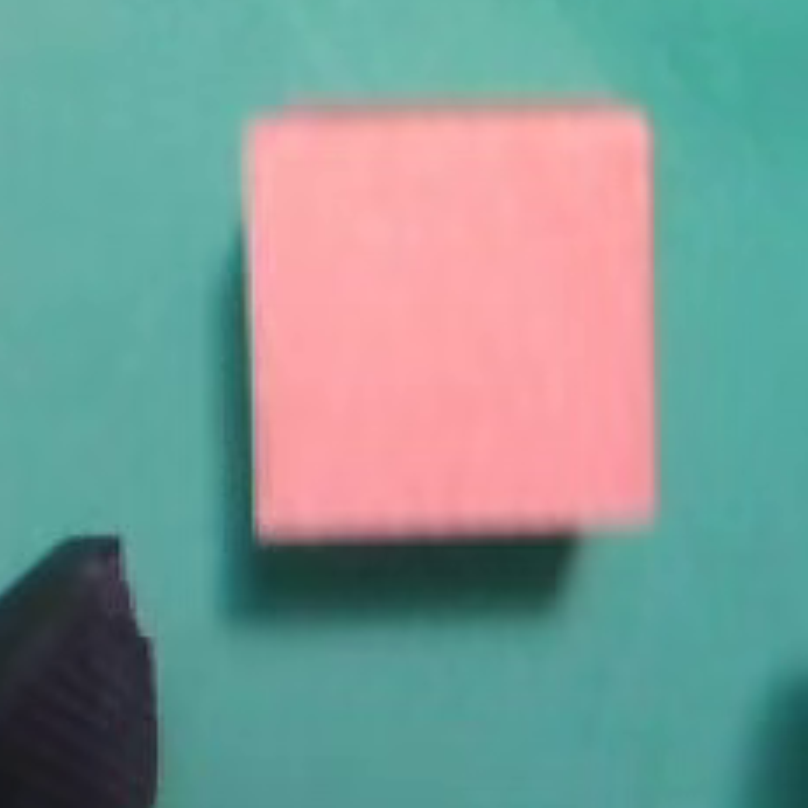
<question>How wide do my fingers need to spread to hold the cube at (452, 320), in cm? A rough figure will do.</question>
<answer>3</answer>
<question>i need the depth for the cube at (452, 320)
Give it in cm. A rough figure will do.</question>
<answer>13</answer>
